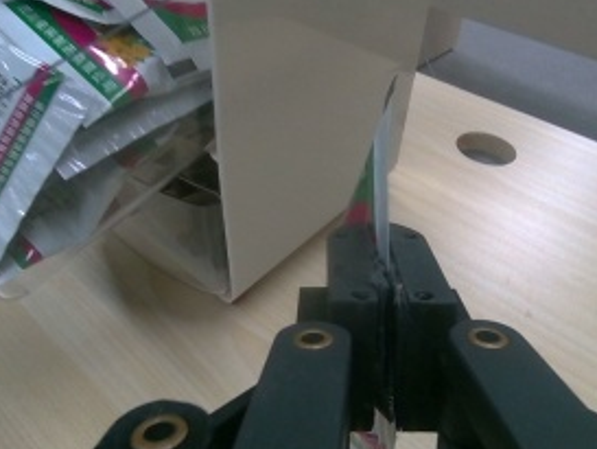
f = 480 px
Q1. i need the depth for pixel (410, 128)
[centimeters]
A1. ~40.0 centimeters

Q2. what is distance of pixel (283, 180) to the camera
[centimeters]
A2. ~21.9 centimeters

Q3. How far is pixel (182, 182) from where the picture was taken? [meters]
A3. ~0.199 meters

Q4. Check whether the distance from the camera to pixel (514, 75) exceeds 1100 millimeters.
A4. yep

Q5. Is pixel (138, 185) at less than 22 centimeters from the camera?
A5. yep

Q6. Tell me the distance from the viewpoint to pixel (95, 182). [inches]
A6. ~6.1 inches

